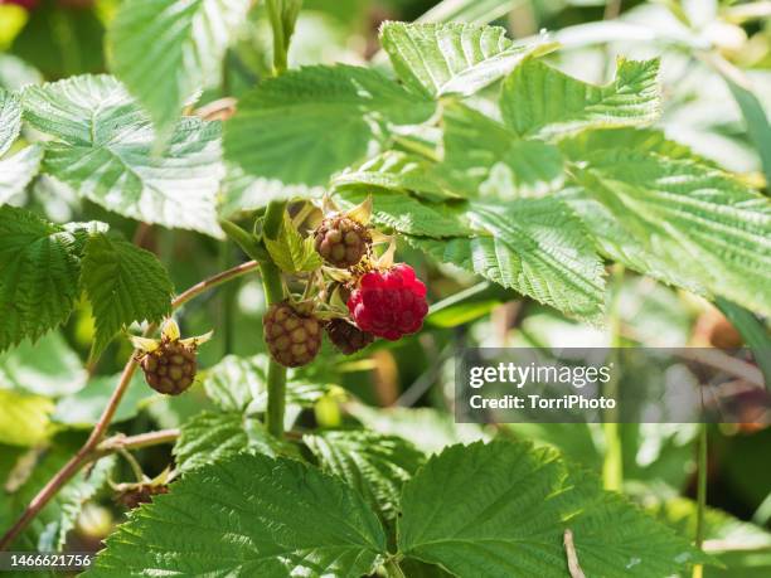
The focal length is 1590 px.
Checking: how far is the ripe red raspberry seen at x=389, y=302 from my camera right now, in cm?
39.2 centimetres, roughly.
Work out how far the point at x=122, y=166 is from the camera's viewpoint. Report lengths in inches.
I'd estimate 14.7 inches.
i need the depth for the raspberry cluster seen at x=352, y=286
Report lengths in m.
About 0.408 metres from the camera.
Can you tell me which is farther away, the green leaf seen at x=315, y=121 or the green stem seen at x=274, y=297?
The farther one is the green stem.
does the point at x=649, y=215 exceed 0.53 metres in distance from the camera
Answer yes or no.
no
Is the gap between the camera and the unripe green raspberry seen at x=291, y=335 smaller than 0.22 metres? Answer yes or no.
no
